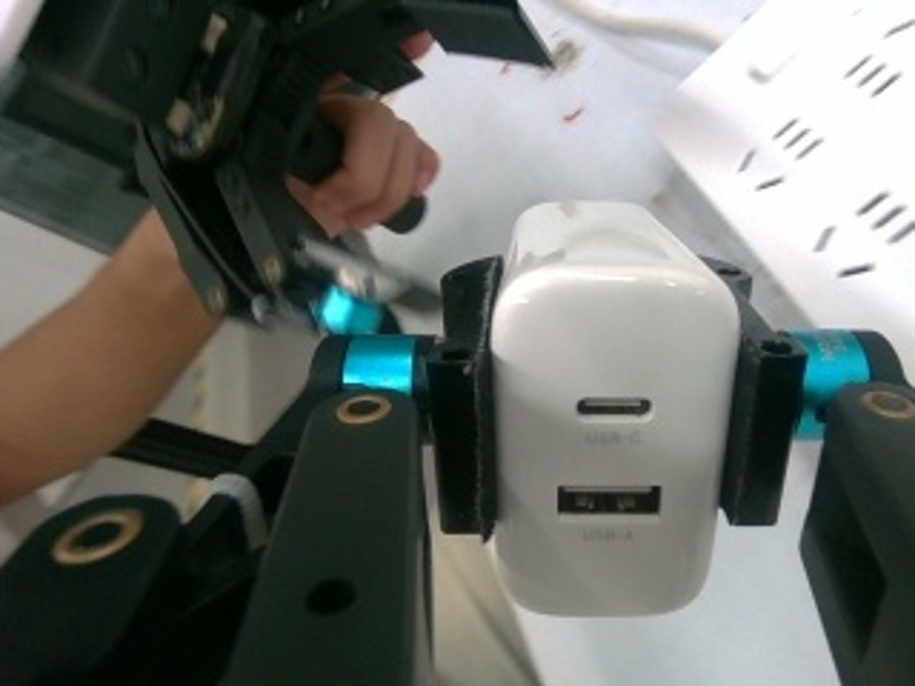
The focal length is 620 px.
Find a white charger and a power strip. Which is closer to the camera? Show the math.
White charger: at (613, 327), depth ≈ 8.2 cm
Power strip: at (907, 141), depth ≈ 16.1 cm
Depths: 8.2 < 16.1
Answer: white charger
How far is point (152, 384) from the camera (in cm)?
34.6
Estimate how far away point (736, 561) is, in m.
0.18
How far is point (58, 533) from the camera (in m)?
0.06
